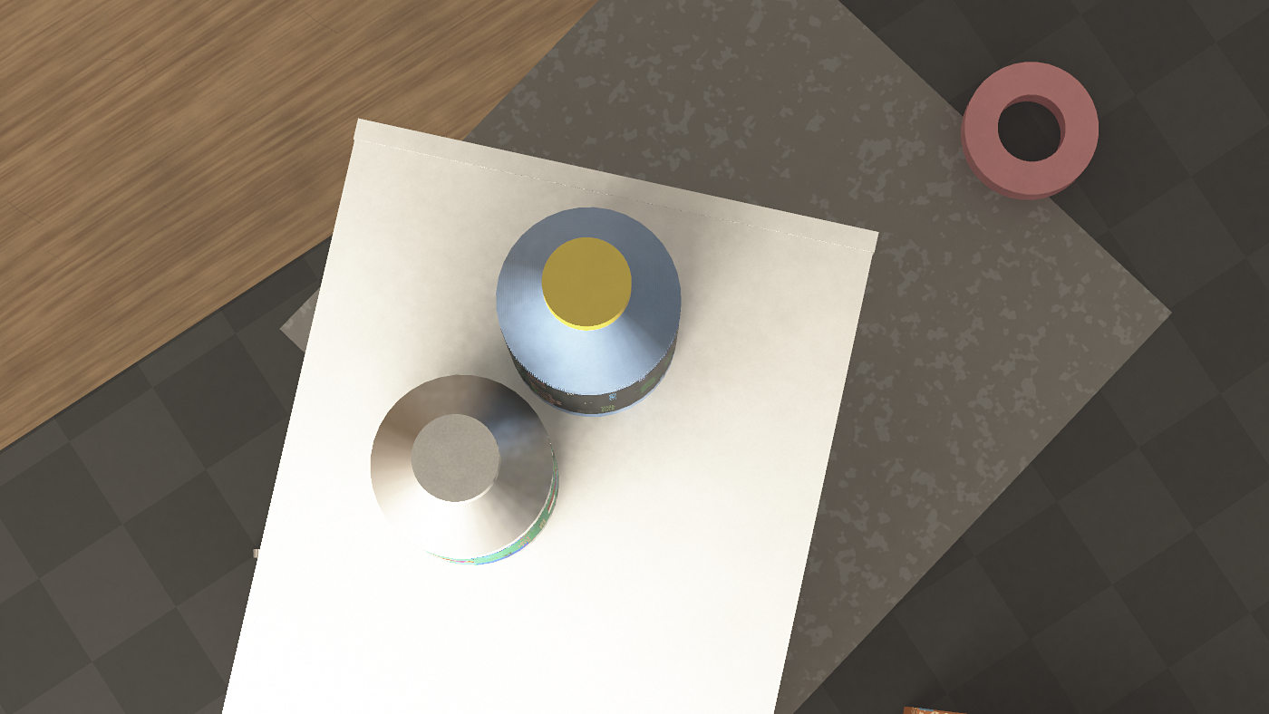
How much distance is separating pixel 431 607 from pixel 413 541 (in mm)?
99

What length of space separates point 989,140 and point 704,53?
0.465ft

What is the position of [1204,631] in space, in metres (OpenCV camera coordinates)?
(0.267, 0.129, 1.578)

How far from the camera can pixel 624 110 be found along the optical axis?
5.254 feet

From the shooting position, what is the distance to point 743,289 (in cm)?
128.9

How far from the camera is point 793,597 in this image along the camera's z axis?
1278 millimetres

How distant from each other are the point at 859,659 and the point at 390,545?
0.364m

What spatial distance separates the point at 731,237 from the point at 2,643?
475 millimetres

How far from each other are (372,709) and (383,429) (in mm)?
140

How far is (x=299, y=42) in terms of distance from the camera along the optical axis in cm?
238.6

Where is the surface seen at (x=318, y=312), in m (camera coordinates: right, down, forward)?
(-0.121, -0.017, 1.288)

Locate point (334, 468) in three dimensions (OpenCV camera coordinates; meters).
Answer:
(-0.114, 0.043, 1.283)

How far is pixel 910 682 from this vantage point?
62.05 inches

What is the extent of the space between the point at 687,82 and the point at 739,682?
0.415m

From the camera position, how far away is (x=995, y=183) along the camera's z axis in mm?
1579

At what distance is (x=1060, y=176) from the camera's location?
1579mm

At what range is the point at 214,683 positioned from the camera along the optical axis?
1576mm

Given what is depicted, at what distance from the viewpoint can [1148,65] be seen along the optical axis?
1.604 m
